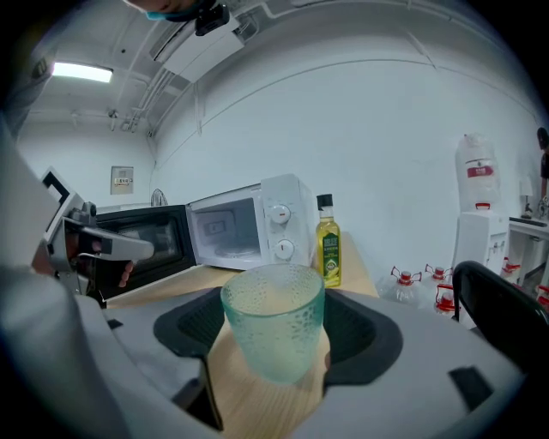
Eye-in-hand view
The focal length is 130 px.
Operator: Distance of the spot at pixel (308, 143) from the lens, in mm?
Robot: 821 millimetres
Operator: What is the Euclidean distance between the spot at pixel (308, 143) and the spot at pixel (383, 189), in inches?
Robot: 23.3 inches
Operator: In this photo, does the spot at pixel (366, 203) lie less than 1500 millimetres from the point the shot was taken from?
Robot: Yes
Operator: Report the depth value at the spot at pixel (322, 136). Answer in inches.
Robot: 30.4 inches
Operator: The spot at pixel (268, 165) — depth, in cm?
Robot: 97.1 centimetres
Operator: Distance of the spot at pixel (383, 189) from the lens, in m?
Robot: 0.659 metres
